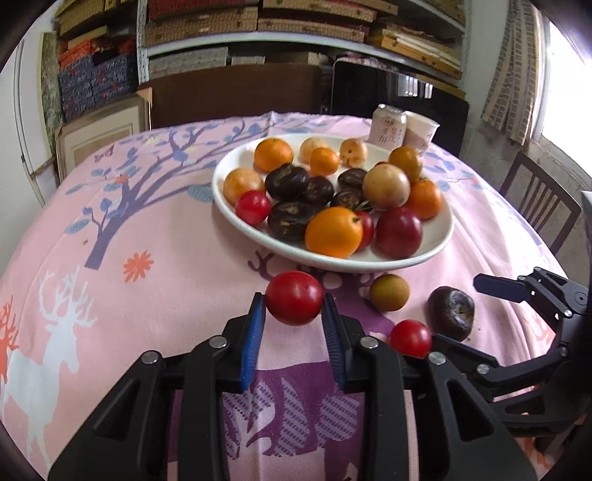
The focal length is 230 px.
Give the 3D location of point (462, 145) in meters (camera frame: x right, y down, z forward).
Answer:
(1.197, -0.692, 1.156)

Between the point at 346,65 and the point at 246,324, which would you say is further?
the point at 346,65

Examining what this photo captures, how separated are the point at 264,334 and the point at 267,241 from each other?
0.196 feet

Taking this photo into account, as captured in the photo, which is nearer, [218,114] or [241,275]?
[241,275]

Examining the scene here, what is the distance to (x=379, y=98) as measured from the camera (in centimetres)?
91.3

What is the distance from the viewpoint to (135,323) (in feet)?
0.419

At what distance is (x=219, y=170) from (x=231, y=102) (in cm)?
92.1

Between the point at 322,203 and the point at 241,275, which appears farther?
the point at 322,203

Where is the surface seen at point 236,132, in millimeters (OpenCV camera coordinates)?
(-107, -214, 393)

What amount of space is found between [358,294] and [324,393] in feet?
0.252

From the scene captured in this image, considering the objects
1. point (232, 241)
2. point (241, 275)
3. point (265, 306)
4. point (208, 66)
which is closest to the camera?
point (265, 306)

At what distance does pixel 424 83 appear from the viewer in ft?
2.814

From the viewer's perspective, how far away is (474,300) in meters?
0.158

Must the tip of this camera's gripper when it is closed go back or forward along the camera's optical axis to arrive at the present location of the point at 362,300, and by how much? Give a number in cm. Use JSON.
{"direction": "forward", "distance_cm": 2.8}

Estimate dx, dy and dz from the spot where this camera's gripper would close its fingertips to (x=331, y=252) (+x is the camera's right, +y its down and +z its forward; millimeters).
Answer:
(25, -29, 14)

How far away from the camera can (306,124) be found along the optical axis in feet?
1.464

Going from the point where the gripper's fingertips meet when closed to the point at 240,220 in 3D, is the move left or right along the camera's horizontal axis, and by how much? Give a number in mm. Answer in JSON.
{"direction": "left", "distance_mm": 37}

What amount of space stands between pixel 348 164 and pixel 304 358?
25.8 centimetres

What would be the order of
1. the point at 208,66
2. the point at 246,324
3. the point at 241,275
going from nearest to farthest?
1. the point at 246,324
2. the point at 241,275
3. the point at 208,66

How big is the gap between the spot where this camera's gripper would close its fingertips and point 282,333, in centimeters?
2.4

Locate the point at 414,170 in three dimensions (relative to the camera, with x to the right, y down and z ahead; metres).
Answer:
(0.124, -0.075, 0.200)

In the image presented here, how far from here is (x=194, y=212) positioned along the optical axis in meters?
0.215

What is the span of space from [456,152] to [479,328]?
1546mm

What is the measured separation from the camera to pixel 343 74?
82.6 centimetres

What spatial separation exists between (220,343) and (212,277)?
9.6cm

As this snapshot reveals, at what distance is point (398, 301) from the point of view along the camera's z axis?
14.1 centimetres

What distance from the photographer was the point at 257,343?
9.1 cm
